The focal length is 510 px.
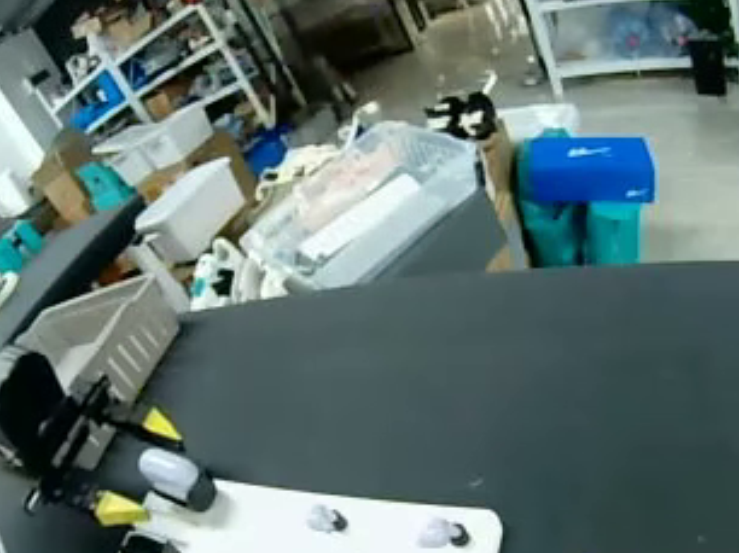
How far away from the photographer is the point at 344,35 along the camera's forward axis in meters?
5.035

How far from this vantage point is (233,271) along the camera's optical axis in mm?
1123

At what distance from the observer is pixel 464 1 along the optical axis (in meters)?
4.695

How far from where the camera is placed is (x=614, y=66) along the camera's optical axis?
2.548m

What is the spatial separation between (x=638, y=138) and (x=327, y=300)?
1.108 metres

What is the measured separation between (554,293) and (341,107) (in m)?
3.970

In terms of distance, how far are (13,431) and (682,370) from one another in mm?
458

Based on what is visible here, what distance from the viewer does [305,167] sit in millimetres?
1383

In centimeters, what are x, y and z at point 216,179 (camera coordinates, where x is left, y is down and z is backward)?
(58.0, -38.6, -187.7)

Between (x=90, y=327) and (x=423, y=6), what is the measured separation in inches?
205.07

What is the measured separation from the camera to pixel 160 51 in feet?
11.891

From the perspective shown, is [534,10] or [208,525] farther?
[534,10]

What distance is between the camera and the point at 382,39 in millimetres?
5024

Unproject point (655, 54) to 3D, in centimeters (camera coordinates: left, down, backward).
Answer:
(-162.3, -139.6, -246.2)

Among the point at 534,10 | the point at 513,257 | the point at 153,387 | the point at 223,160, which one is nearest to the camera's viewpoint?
the point at 153,387

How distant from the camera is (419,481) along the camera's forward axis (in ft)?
0.984

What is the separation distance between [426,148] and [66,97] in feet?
15.569

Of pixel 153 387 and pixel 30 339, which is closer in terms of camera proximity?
pixel 153 387

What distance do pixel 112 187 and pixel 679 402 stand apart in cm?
322.3

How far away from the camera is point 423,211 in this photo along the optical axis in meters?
0.762

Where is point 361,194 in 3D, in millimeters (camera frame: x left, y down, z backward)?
(17, -163, -998)

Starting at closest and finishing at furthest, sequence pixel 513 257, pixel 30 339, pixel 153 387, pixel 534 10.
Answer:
1. pixel 153 387
2. pixel 30 339
3. pixel 513 257
4. pixel 534 10
